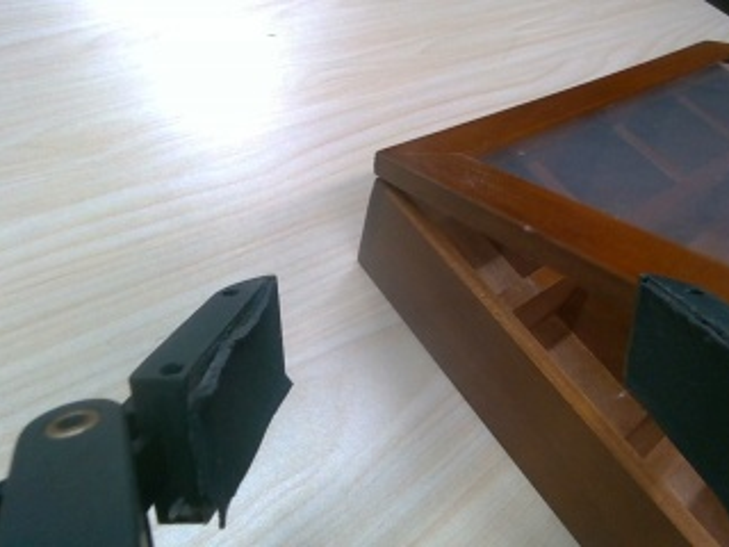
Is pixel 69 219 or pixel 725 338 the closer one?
pixel 725 338

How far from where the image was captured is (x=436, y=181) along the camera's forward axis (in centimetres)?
17.2

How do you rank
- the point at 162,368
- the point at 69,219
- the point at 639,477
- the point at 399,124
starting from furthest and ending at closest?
the point at 399,124, the point at 69,219, the point at 639,477, the point at 162,368

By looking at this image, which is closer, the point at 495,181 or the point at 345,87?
the point at 495,181

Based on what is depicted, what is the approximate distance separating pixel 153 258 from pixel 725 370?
0.662ft

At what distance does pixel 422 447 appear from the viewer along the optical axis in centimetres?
18.2

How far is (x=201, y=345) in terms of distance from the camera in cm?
6.9

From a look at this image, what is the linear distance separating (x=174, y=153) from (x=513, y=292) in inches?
6.85

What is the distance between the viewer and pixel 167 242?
218mm

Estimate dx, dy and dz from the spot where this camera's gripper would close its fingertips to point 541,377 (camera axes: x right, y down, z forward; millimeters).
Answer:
(38, 26, 44)

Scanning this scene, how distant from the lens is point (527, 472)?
0.18m

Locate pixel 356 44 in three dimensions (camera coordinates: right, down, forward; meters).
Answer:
(-0.005, -0.152, 0.329)

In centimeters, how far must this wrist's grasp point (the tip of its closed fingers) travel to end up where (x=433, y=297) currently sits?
7.8

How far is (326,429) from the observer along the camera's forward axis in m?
0.18

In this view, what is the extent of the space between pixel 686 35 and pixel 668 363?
1.622ft

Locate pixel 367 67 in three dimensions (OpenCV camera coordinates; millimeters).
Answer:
(3, -132, 316)

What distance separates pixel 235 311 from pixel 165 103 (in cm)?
22.7

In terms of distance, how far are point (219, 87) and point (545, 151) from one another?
0.600 feet

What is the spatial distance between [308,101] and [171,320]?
153mm

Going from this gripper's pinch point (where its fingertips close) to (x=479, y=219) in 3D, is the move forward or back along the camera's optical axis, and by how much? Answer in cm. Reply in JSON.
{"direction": "forward", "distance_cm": 5.0}

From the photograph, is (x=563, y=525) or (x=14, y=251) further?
(x=14, y=251)

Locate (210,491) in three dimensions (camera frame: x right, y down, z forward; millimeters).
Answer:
(-20, 29, 67)

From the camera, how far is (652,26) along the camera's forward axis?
17.05 inches

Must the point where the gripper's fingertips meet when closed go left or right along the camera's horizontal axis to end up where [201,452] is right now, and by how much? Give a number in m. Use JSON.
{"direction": "left", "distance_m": 0.040}

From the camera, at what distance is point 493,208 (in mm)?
158

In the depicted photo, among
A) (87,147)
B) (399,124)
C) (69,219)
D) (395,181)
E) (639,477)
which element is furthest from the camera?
(399,124)

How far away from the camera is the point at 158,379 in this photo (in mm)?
62
